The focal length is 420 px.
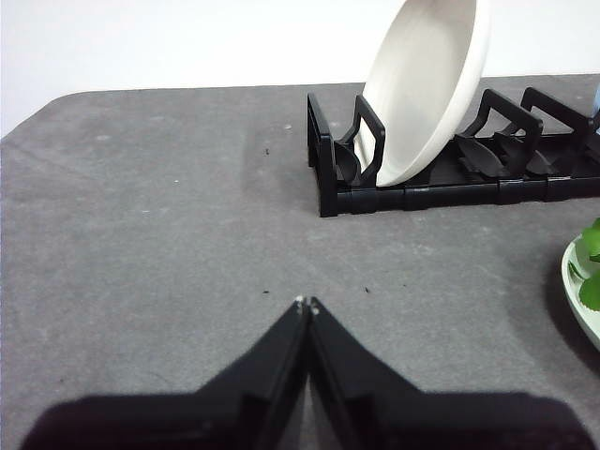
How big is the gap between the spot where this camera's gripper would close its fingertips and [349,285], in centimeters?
17.7

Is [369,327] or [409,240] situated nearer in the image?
[369,327]

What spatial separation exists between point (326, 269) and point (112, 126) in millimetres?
403

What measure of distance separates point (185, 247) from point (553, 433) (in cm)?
32.0

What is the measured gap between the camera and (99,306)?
292 mm

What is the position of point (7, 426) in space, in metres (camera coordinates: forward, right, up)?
(0.221, -0.156, -0.105)

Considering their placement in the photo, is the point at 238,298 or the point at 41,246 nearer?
the point at 238,298

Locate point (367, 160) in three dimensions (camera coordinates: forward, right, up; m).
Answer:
(0.433, 0.061, 0.066)

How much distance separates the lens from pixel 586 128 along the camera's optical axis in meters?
0.379

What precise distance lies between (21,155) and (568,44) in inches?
33.96

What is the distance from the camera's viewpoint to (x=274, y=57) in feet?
2.296

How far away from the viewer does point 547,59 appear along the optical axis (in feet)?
2.502

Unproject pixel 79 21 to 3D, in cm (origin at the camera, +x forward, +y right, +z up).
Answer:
(64.2, -34.2, 30.8)

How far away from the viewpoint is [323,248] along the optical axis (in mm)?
343

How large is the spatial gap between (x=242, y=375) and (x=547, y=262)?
0.311 meters

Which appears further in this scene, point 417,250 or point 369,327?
point 417,250

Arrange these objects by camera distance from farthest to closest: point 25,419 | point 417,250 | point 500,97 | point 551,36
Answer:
point 551,36
point 500,97
point 417,250
point 25,419

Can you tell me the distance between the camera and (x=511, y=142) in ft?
1.489

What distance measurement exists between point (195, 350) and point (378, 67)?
1.127 feet

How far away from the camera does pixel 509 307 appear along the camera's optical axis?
287 mm

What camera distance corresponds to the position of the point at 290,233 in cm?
36.1

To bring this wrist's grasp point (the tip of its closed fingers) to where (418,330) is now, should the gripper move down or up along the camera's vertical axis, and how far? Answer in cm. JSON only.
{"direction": "down", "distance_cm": 4.0}

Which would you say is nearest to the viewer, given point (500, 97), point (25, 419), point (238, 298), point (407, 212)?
point (25, 419)

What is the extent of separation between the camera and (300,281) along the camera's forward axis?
1.020 ft

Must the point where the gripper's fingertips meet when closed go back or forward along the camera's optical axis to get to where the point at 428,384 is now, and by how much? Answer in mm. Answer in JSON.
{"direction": "forward", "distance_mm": 107}

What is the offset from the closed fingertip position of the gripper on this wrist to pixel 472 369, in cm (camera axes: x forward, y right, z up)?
(11.5, 9.6, -5.7)

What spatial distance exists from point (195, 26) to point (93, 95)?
19.7cm
